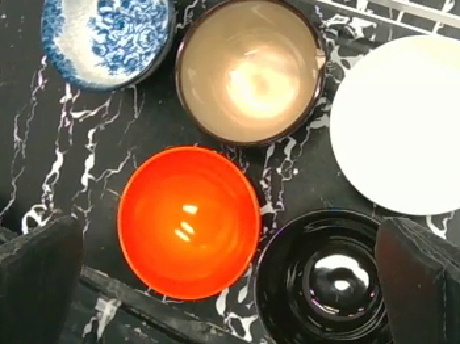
If the goal is clearance from the blue-and-white bowl @ (108, 9), is the correct sideways move for the gripper right or left?
Answer:
right
Relative to the blue-and-white bowl @ (108, 9), how far left/right, up/down and forward/back is the tan bowl @ (251, 59), using the camera's directions? Answer in centimetres.
Answer:
12.7 to the right / 5.2 down / 3.5 back
Using the blue-and-white bowl @ (108, 9) as the anchor, say whether the white bowl @ (423, 121) is right or left of it in the image.
Answer:
right
The tan bowl @ (251, 59) is the goal: which vertical direction on screen gets the white bowl @ (423, 121) there?
Answer:
up
left or right: which way does the red bowl @ (187, 217) go to reach the blue-and-white bowl @ (108, 9)?
Answer:
left
